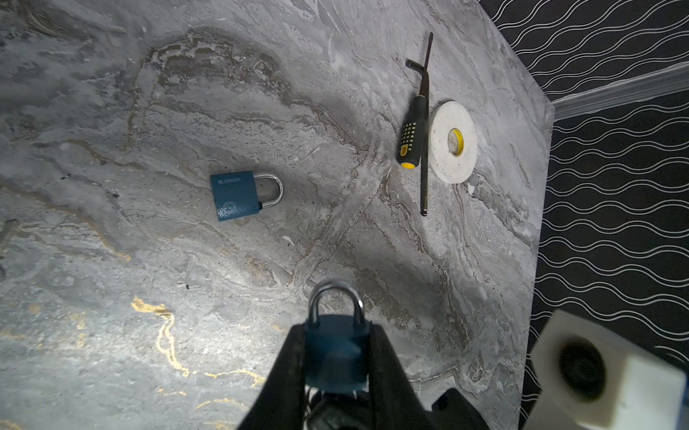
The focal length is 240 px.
| more remote of the spot at pixel (557, 372) and the spot at pixel (547, 171) | spot at pixel (547, 171) |
| more distant of the spot at pixel (95, 330) / the spot at pixel (348, 229) | spot at pixel (348, 229) |
| sensor-to-spot at pixel (313, 71) distance (centimeters) | 26.3 |
| camera-to-spot at pixel (157, 59) distance (centimeters) | 19.2 |
| the spot at pixel (228, 395) camera distance (centimeters) | 21.7 |
